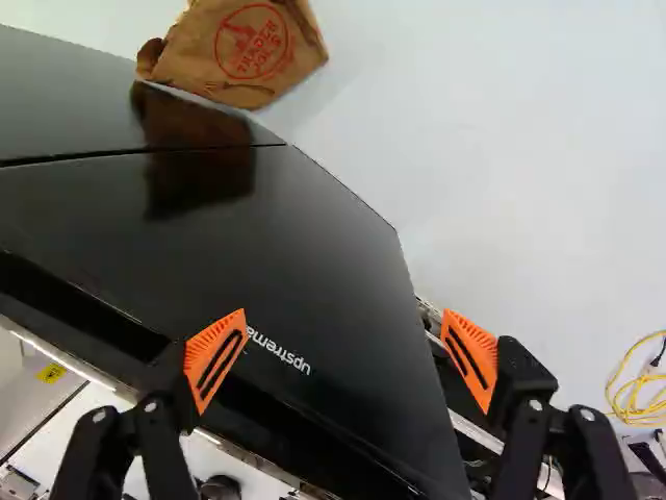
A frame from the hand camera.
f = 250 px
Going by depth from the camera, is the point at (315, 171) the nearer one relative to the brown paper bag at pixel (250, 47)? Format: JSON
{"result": false}

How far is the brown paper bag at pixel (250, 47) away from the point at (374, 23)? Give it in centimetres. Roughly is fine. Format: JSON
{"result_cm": 37}

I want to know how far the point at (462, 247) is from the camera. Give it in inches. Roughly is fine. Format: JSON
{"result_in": 37}

